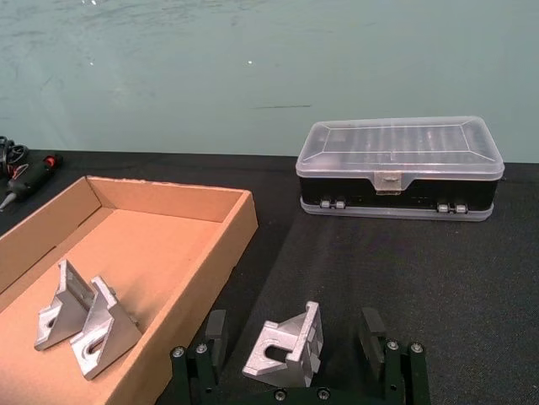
1. Estimate the actual length of the plastic case at (396, 165).
15.4 cm
2. If you stretched a string from the box at (240, 222) straight to the plastic case at (396, 165), how long would it be?
13.2 cm
3. Could you estimate how far the table at (471, 278) is from the camera?
22.5 cm
